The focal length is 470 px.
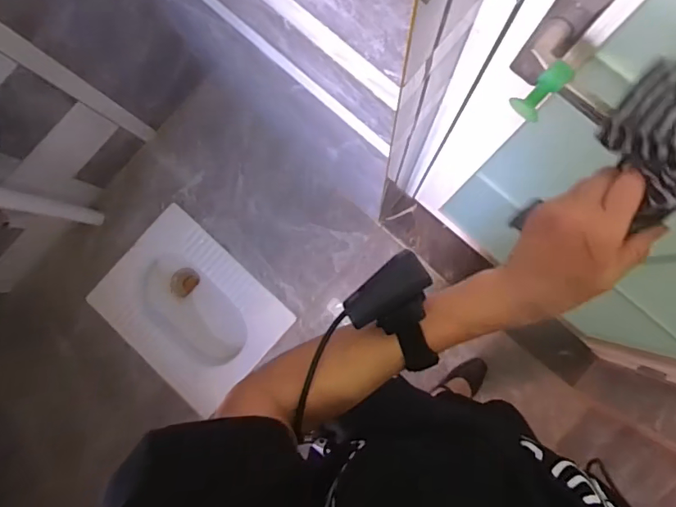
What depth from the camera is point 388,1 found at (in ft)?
1.052

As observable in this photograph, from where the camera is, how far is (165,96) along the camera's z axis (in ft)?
4.487

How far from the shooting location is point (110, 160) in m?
1.411

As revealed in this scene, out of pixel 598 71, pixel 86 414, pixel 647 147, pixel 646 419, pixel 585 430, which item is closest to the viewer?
pixel 647 147

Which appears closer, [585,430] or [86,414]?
[585,430]

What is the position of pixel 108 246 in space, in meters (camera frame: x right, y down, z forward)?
(-0.721, -0.024, 1.482)

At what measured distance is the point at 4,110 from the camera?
993 millimetres

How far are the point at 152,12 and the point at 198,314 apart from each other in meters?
0.893

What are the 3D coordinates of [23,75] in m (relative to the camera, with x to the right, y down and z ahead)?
(-0.667, -0.377, 0.982)

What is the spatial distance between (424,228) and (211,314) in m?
0.726

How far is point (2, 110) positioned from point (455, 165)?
1.095 m

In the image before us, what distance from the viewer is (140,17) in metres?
1.071

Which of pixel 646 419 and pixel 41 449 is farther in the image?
pixel 41 449

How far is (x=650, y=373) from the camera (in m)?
1.039

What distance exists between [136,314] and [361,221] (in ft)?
2.636

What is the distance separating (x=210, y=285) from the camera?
1532 millimetres

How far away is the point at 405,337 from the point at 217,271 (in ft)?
4.018

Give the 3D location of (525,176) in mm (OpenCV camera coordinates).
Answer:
(332, -137, 838)

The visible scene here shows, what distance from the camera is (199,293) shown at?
1.569 meters

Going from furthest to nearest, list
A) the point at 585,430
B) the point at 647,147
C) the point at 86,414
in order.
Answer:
the point at 86,414, the point at 585,430, the point at 647,147

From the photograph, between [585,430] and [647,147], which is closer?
[647,147]

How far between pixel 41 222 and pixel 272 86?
76.3 cm

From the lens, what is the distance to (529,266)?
0.354 meters
